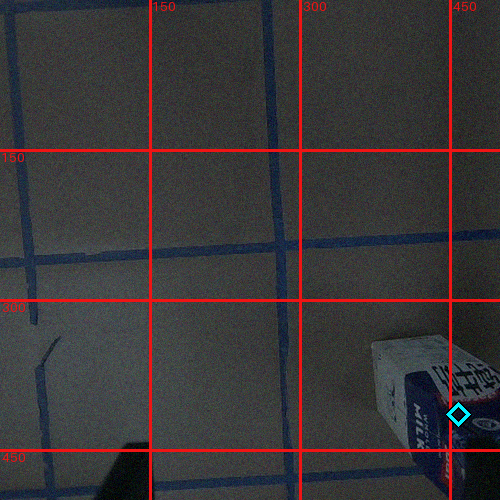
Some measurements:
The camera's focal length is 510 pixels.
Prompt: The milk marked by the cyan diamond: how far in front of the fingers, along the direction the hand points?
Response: 18.5 cm.

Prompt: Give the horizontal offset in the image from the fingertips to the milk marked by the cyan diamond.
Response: 11.8 cm right.

